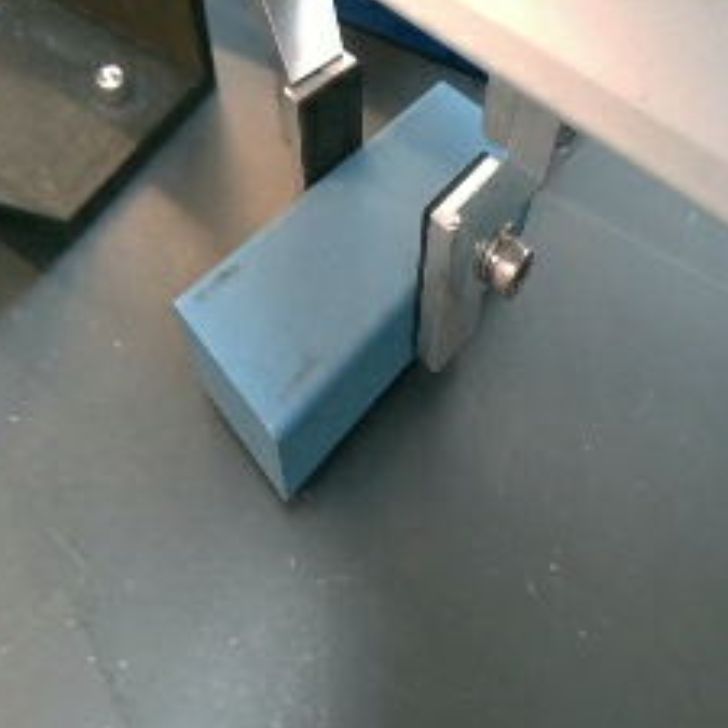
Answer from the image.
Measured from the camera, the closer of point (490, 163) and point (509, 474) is point (490, 163).
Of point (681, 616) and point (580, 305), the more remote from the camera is point (580, 305).
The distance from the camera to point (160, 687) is 112 mm.
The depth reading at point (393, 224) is 131 mm.
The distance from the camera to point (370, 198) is 135 mm.
